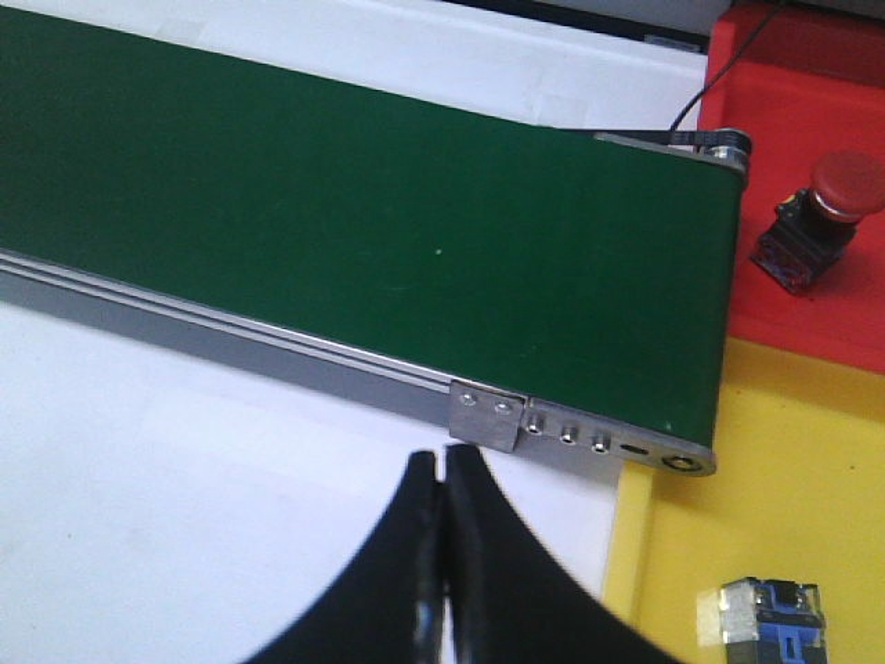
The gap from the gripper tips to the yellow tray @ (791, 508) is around 0.274 meters.
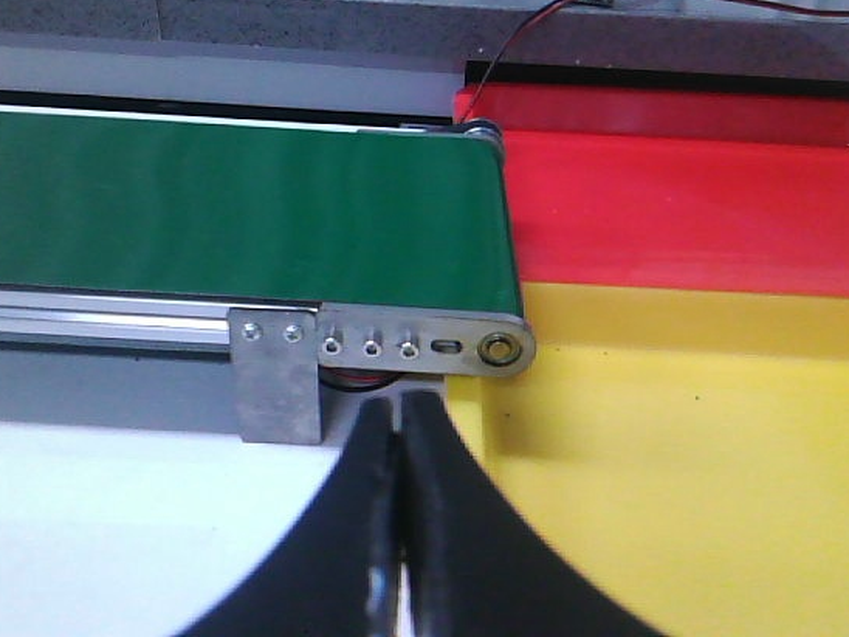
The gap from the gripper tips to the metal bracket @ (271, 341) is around 0.182 meters.
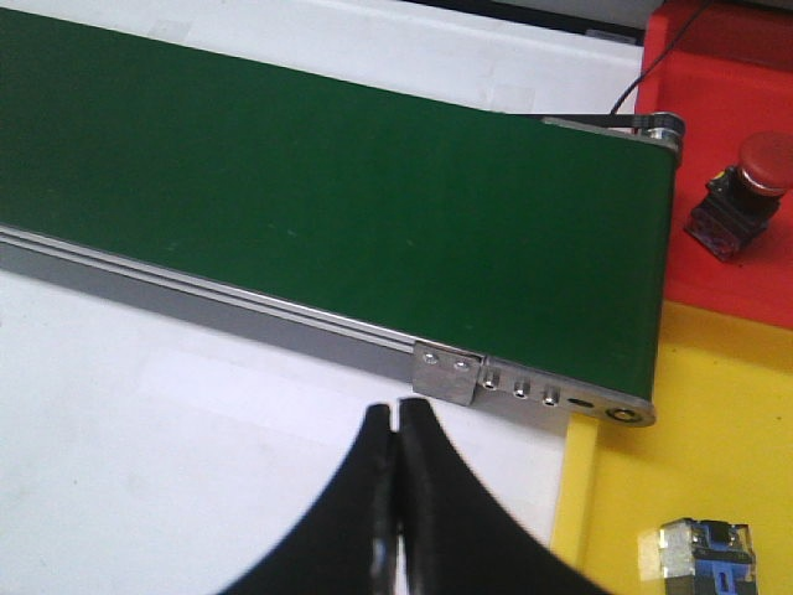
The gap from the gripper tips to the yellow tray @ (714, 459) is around 0.272 meters.
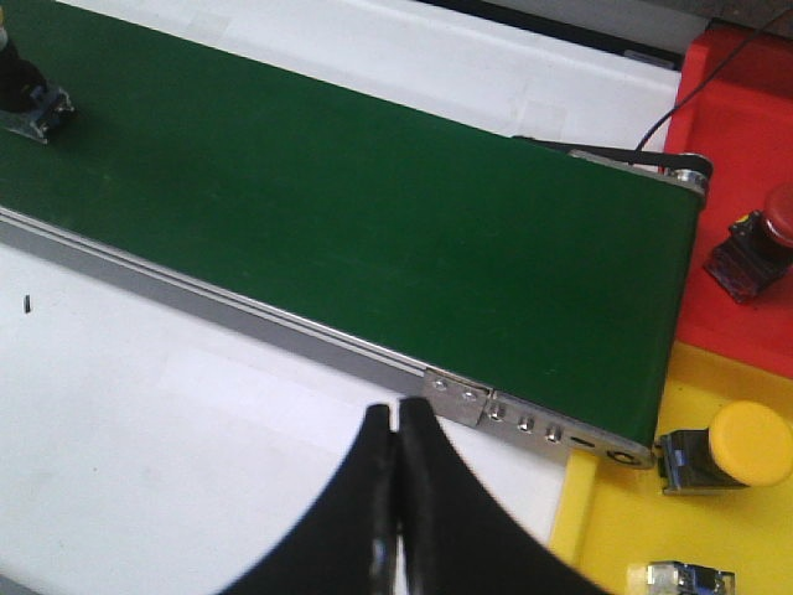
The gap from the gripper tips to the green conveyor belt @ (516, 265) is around 0.217 meters.
